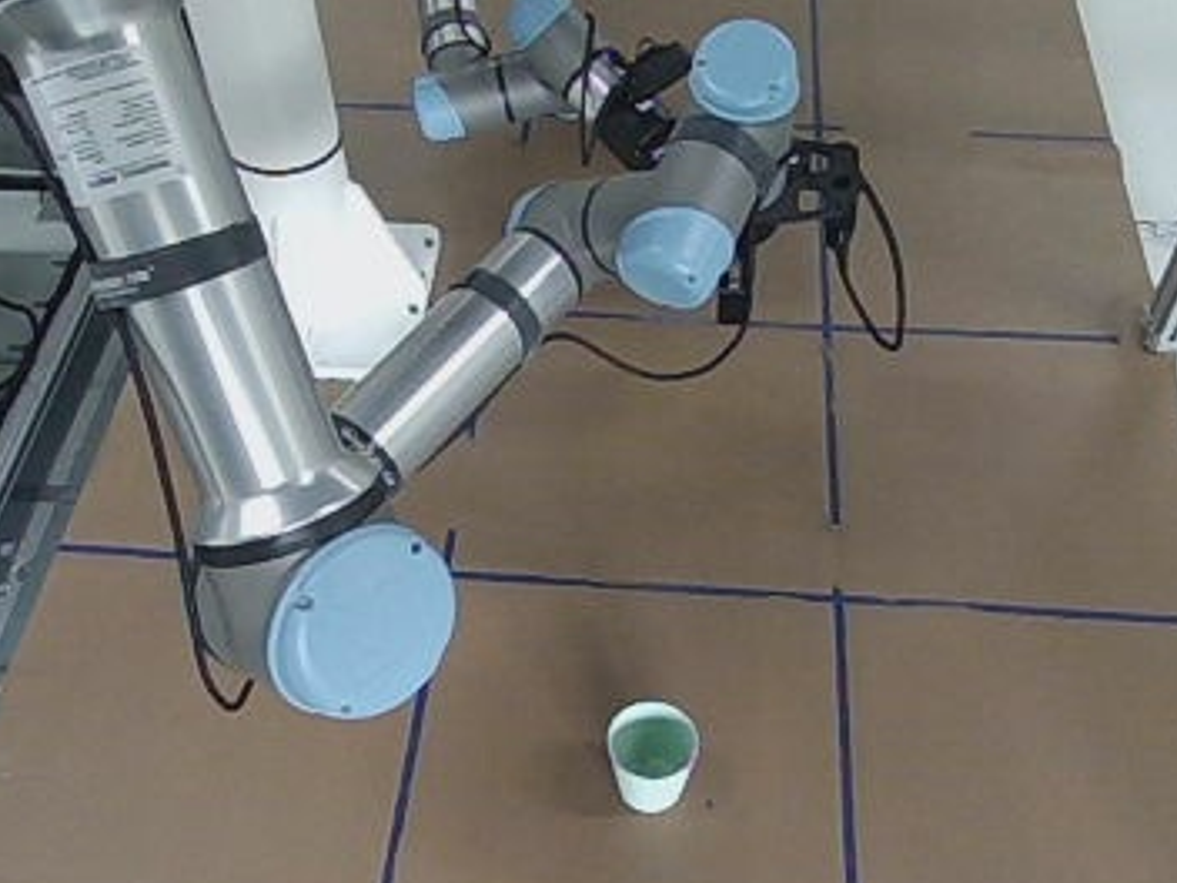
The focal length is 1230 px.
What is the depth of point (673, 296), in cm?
89.3
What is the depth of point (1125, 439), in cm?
136.1
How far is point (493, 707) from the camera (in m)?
1.162
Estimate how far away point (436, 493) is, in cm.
131.0
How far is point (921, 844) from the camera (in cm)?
108.9
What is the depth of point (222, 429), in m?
0.670
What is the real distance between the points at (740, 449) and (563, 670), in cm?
34.2
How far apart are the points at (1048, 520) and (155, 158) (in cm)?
98.2
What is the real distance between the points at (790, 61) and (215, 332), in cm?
45.7
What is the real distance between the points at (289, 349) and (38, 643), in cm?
67.1
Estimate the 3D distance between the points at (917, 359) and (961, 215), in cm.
27.2
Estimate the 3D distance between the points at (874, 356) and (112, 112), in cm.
100.4
